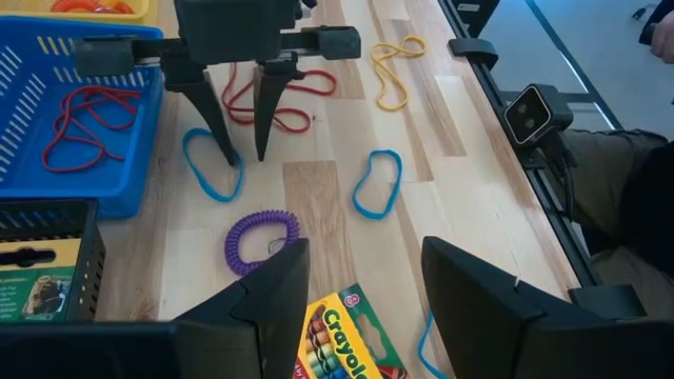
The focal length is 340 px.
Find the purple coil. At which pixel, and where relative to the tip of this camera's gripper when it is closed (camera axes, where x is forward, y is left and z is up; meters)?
(261,241), offset (0.142, 0.067, -0.017)

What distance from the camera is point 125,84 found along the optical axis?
0.963 feet

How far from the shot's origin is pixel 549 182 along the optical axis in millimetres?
326

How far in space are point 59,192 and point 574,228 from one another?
0.393 m

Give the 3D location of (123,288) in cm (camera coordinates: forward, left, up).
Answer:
(22.1, 14.1, -6.3)

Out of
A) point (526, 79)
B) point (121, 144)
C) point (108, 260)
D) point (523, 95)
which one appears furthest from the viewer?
point (526, 79)

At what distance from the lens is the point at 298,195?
277mm

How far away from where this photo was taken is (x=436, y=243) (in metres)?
0.099

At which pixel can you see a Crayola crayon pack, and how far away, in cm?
[342, 337], 21.8 cm

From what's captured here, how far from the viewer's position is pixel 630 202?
0.586m

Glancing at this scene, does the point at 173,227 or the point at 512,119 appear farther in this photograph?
the point at 512,119

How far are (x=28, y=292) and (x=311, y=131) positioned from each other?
0.226 metres

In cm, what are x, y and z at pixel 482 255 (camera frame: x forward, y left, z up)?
(27.6, -11.6, -5.1)

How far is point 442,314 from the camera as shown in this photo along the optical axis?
0.091 m

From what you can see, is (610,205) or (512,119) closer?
(512,119)

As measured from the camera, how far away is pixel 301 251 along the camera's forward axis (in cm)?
9.3

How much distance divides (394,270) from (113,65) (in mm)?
234

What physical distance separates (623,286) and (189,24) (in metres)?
0.358

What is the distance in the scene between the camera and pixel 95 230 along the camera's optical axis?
0.188 meters
